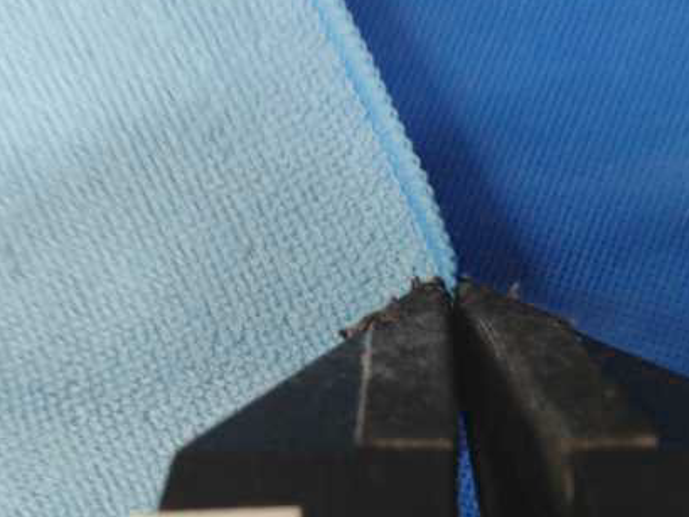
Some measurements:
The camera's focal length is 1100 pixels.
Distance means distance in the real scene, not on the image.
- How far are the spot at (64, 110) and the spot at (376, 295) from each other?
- About 5.7 cm.
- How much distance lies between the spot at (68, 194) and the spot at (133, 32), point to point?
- About 2.8 cm.
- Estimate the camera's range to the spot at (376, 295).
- About 17.1 cm.
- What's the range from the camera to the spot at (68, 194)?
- About 17.3 cm.
